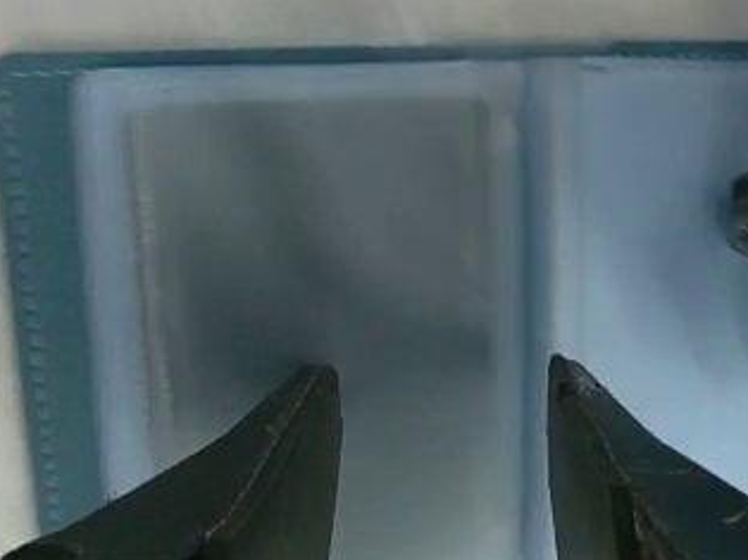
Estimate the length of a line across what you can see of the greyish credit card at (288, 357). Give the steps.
Actual size: about 5.8 cm
Endpoints: (148, 361), (505, 353)
Size in pixels = sqrt((505 - 148)^2 + (361 - 353)^2) = 357 px
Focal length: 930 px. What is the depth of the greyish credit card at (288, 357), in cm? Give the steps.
Distance from the camera = focal length * actual size / size in pixels = 930 * 5.8 / 357 = 15.1 cm
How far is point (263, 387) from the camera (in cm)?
15.1
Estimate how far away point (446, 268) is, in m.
0.153
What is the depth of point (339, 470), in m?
0.156
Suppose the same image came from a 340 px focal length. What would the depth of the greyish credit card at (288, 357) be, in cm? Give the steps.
Distance from the camera = focal length * actual size / size in pixels = 340 * 5.8 / 357 = 5.5 cm
